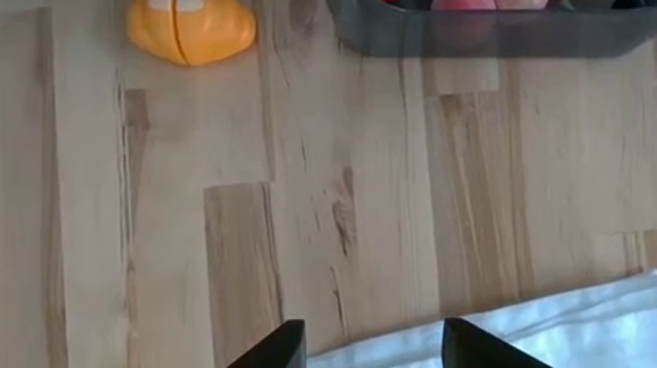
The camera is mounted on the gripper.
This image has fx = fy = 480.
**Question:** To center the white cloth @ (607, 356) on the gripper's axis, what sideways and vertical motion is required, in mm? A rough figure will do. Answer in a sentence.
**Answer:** For the TCP to aim directly at the white cloth @ (607, 356), the required in-plane correction is 133 millimeters right and 83 millimeters down.

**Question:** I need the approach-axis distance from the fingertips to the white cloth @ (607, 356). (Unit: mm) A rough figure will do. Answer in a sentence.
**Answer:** In the gripper's forward direction, the gap from the tips to the white cloth @ (607, 356) measures 123 millimeters.

